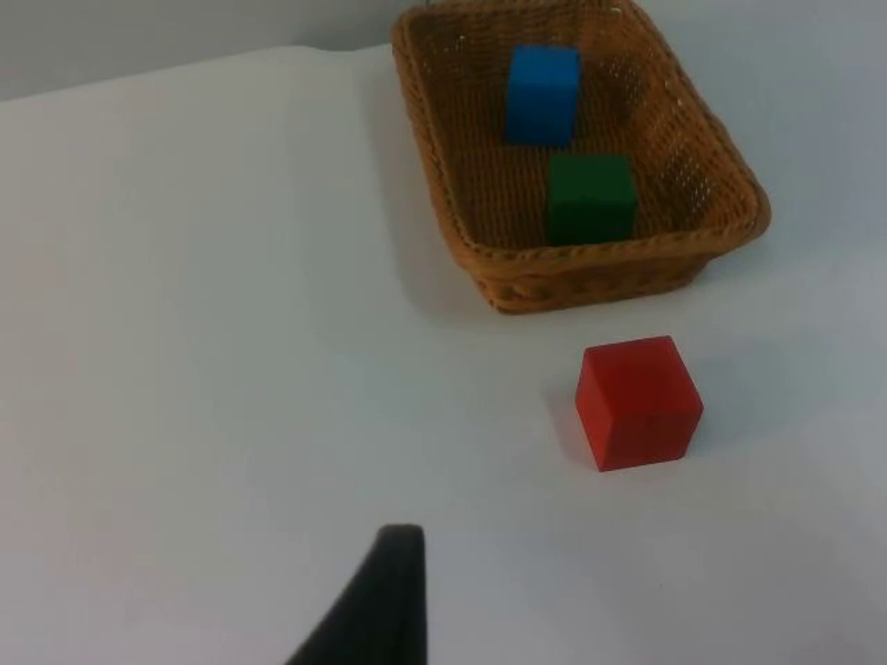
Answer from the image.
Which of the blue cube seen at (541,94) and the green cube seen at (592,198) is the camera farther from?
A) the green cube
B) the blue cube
B) the blue cube
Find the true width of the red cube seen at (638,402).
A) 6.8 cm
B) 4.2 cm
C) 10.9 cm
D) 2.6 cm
A) 6.8 cm
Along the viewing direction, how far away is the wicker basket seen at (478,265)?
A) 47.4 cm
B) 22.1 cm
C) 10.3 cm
A) 47.4 cm
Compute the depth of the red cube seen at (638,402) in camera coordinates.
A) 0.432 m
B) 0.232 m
A) 0.432 m
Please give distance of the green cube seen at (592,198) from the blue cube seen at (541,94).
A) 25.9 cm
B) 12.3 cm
B) 12.3 cm
